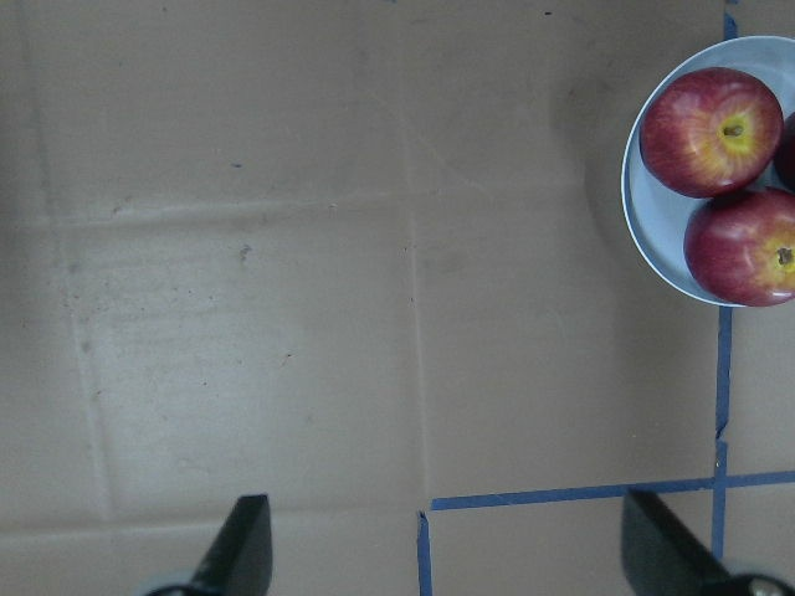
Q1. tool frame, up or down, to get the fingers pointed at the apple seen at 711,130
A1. Up.

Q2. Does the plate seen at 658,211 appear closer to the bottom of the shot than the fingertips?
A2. No.

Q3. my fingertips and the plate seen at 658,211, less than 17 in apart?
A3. Yes.

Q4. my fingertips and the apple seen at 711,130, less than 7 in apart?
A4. No.

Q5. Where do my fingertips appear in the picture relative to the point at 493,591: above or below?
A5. Above.

